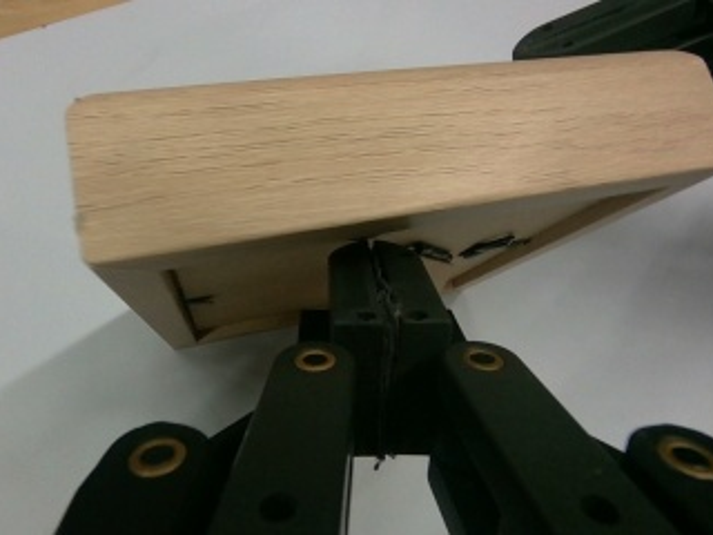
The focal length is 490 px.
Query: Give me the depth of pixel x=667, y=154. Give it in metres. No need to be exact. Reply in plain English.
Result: The depth of pixel x=667, y=154 is 0.11 metres.
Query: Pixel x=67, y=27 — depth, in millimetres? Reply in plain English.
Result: Seen from the camera, pixel x=67, y=27 lies at a depth of 300 millimetres.
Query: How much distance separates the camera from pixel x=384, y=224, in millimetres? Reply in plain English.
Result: Looking through the camera, pixel x=384, y=224 is about 85 millimetres away.
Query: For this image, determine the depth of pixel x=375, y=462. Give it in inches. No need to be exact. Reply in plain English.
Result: Measured from the camera, pixel x=375, y=462 is 6 inches away.
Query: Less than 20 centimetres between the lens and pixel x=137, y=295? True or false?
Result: true
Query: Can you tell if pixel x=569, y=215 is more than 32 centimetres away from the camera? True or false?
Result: false
